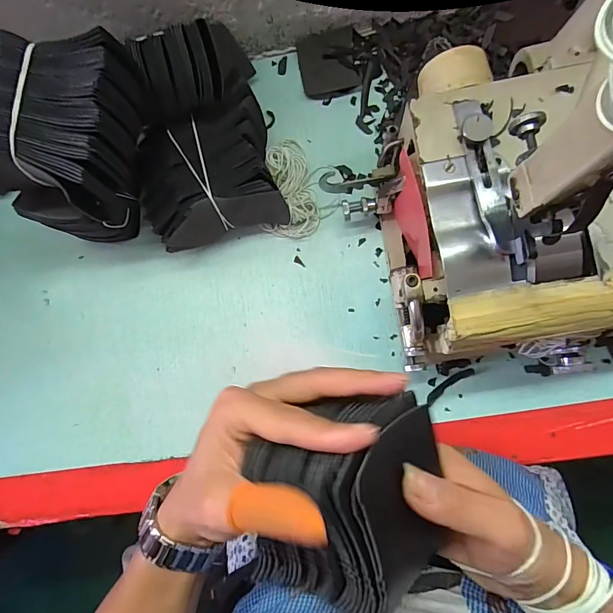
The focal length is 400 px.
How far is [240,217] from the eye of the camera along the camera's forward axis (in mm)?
459

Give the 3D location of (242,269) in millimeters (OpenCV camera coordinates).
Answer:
(-79, -46, 492)

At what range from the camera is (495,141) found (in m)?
0.333

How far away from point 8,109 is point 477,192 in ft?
1.296

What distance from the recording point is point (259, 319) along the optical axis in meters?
0.482

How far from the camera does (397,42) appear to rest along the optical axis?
1.677ft

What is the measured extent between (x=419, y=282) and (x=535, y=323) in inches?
3.79

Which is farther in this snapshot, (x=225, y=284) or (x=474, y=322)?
(x=225, y=284)

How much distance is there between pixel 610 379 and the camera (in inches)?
17.31

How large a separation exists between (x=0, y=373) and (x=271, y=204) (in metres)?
0.410

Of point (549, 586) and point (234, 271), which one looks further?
point (234, 271)

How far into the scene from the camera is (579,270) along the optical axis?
0.320 metres

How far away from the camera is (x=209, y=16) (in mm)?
460

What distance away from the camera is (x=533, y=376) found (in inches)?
17.66

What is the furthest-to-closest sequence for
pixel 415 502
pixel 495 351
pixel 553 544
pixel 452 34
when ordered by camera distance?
pixel 452 34, pixel 495 351, pixel 553 544, pixel 415 502

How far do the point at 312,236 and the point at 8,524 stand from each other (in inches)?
19.91

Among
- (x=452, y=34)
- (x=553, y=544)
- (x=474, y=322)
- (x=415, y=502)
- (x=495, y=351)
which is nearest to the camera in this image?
(x=415, y=502)

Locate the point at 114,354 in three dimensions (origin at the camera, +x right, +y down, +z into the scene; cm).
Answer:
(-23.8, 6.0, 49.6)

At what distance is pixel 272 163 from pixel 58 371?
0.371m

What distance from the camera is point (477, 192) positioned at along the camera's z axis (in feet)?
1.068

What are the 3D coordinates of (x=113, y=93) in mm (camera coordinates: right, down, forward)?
(-168, -186, 348)

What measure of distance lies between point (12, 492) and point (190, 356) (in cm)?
27.5

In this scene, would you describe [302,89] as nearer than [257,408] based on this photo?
No
